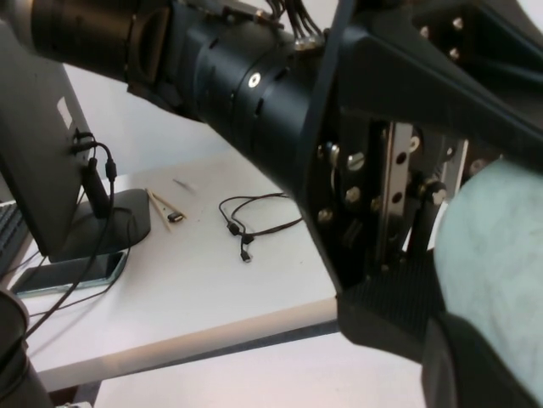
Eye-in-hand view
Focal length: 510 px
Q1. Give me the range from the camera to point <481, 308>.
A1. 4 inches.

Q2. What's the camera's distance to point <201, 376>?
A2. 22 inches.

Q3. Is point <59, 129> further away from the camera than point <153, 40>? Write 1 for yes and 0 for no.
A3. 1

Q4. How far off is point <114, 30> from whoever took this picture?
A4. 11 inches.

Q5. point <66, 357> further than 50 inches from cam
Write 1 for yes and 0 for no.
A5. 0

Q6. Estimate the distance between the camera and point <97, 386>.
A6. 24 inches.

